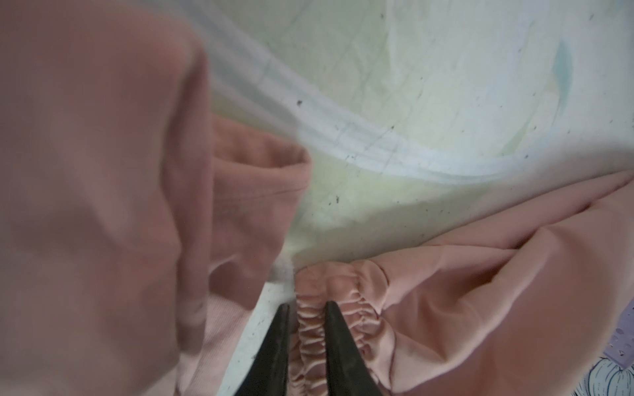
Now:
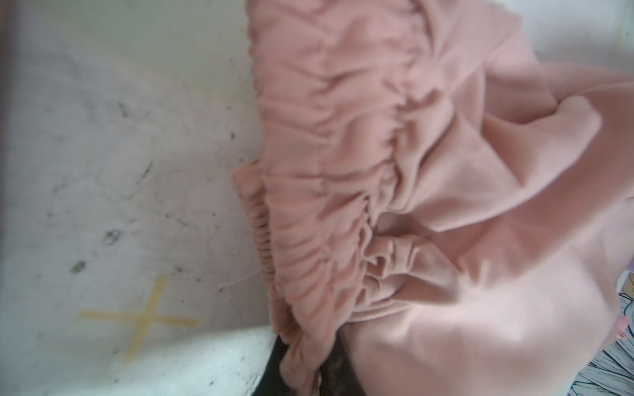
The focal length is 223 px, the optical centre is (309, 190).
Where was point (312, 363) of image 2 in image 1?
moved
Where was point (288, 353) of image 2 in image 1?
on the gripper
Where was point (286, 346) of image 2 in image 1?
on the gripper
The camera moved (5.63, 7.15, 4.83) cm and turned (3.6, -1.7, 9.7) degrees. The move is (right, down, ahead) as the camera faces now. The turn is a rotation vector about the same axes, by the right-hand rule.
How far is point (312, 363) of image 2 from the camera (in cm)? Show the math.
In image 1: it moved, so can't triangulate
Estimated depth ≈ 6.4 cm
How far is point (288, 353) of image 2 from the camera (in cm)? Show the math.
In image 1: it moves with the camera, so can't triangulate
Estimated depth ≈ 6.7 cm
